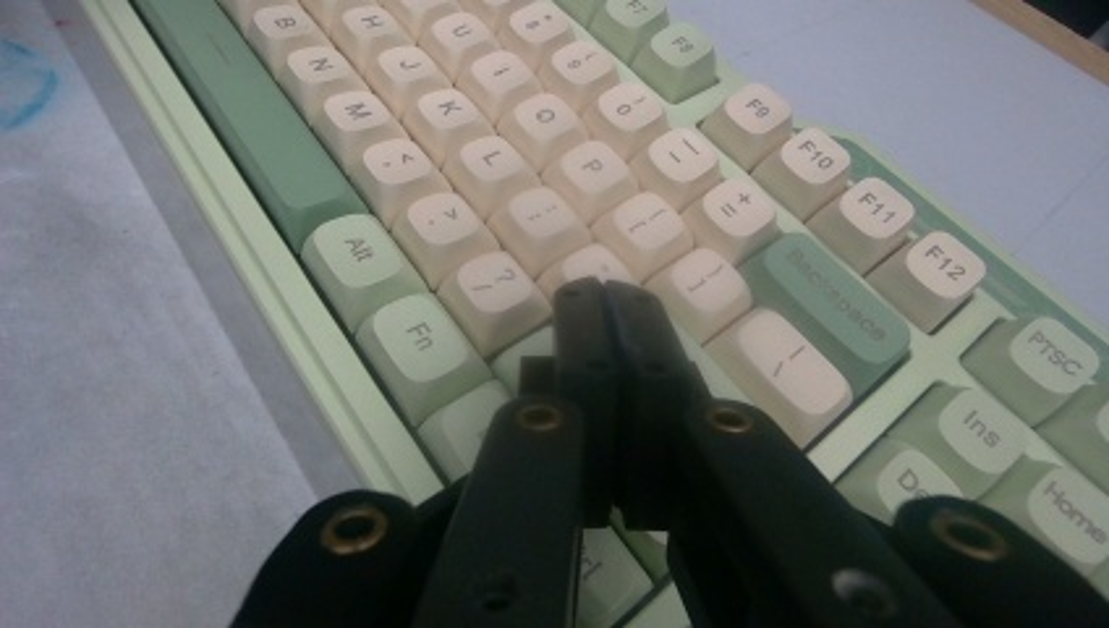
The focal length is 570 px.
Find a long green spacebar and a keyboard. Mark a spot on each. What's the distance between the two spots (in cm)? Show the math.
Long green spacebar: at (302, 189), depth ≈ 11.8 cm
Keyboard: at (445, 153), depth ≈ 13.1 cm
Offset across the image ≈ 3.0 cm
Depth offset = 13.1 - 11.8 = 1.3 cm
Straight-line distance = √(offset across the image² + depth offset²) = √(3.0² + 1.3²) = 3.3 cm
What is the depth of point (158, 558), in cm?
10.4
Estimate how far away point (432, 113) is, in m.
0.133
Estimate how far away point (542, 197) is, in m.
0.125
